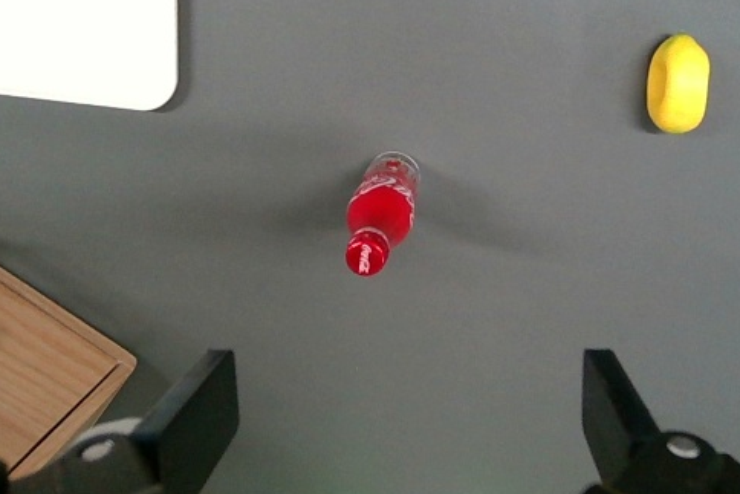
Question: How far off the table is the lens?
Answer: approximately 549 millimetres

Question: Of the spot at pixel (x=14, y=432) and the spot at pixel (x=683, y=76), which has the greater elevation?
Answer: the spot at pixel (x=14, y=432)

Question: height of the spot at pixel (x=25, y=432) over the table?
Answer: approximately 141 millimetres

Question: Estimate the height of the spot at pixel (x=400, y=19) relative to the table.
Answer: approximately 0 millimetres

